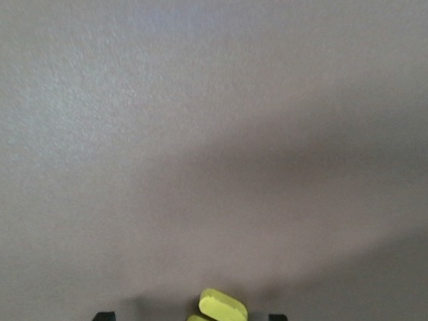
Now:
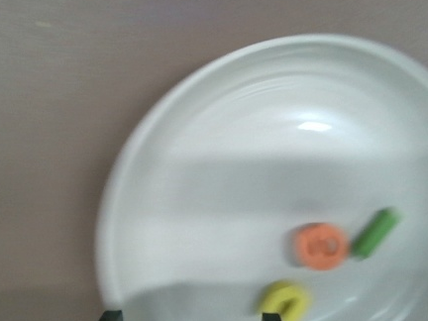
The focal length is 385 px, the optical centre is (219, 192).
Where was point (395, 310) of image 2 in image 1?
out of view
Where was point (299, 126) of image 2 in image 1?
out of view
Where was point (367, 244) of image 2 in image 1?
out of view
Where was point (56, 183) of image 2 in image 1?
out of view
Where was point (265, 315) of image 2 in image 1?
on the gripper
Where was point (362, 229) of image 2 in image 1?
out of view
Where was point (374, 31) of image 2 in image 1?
out of view
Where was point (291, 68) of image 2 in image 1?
out of view
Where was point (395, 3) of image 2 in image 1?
out of view
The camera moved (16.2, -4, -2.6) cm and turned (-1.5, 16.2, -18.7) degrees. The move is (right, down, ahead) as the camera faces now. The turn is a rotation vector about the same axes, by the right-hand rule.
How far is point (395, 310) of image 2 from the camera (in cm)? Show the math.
In image 1: out of view, so can't triangulate
Depth ≈ 22.3 cm
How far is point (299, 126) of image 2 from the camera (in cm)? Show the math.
In image 1: out of view, so can't triangulate
Depth ≈ 19.6 cm
